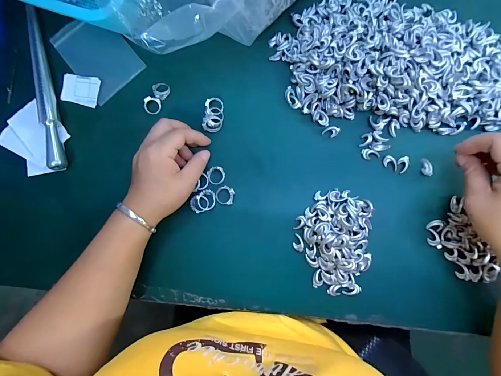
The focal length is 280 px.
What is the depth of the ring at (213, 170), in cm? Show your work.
Edge pixels: (206, 174), (225, 174)
Real size ≈ 2.3 cm
Size in pixels = 225 - 206 = 19 px
Depth = focal length · real size / size in pixels = 280 · 2.3 / 19 = 33.9 cm
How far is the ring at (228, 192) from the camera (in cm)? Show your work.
Edge pixels: (225, 185), (225, 205)
Real size ≈ 2.4 cm
Size in pixels = 205 - 185 = 20 px
Depth = focal length · real size / size in pixels = 280 · 2.4 / 20 = 33.6 cm
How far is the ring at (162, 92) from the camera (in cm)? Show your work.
Edge pixels: (152, 90), (170, 90)
Real size ≈ 2.4 cm
Size in pixels = 170 - 152 = 18 px
Depth = focal length · real size / size in pixels = 280 · 2.4 / 18 = 37.3 cm
